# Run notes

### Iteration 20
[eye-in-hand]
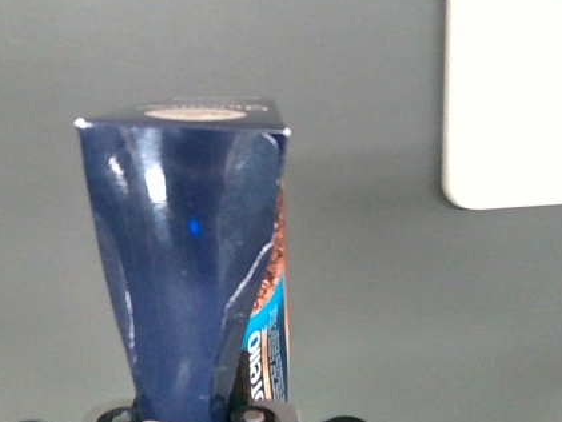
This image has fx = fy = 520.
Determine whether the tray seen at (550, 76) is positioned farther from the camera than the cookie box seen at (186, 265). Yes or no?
yes
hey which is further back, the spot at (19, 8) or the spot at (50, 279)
the spot at (50, 279)

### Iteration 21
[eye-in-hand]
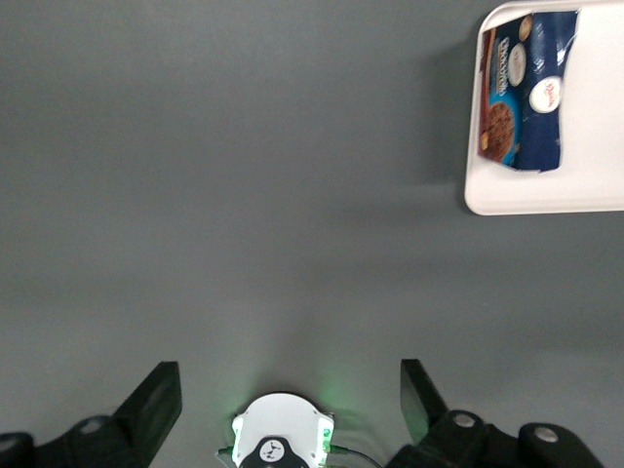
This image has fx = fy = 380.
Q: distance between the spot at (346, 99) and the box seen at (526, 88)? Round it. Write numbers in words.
twenty-one centimetres
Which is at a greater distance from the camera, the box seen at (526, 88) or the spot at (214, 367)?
the spot at (214, 367)
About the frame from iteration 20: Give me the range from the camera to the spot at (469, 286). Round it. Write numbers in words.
sixty-four centimetres
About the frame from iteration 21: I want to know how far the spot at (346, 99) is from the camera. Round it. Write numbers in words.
fifty-one centimetres
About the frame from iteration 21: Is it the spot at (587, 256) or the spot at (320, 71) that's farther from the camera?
the spot at (587, 256)
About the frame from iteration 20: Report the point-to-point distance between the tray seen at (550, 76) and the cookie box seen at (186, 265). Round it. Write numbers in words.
fifty-seven centimetres
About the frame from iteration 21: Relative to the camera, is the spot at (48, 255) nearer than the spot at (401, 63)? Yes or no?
no
